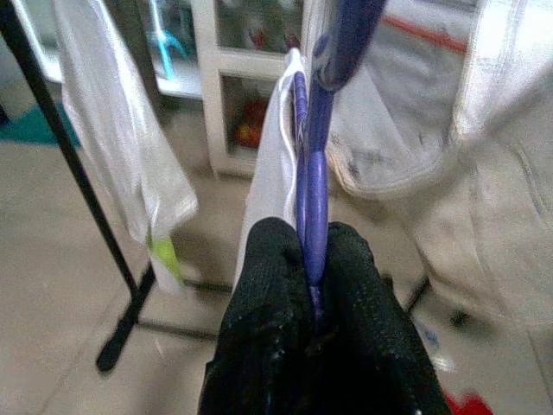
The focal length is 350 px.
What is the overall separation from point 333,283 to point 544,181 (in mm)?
355

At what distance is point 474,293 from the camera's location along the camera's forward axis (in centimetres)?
44.9

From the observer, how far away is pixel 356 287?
67 mm

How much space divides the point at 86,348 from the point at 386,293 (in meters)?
0.970

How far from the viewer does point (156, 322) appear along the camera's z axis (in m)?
0.881

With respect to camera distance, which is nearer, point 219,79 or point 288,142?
point 288,142

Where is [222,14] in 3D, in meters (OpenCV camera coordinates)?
(-0.138, -0.507, 0.919)

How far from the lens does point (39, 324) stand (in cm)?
88.4

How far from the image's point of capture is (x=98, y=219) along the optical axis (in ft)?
2.108

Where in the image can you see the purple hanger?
(312, 181)

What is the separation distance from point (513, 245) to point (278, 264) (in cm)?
41.1

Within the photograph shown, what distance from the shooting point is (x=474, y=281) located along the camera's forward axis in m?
0.436

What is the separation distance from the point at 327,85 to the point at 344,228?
0.036 m

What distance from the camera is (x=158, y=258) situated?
22.64 inches

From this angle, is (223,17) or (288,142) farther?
(223,17)

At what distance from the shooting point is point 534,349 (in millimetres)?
877

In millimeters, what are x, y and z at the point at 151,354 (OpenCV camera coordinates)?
(-294, 354, 838)

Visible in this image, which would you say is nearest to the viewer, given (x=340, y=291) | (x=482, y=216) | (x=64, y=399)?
(x=340, y=291)
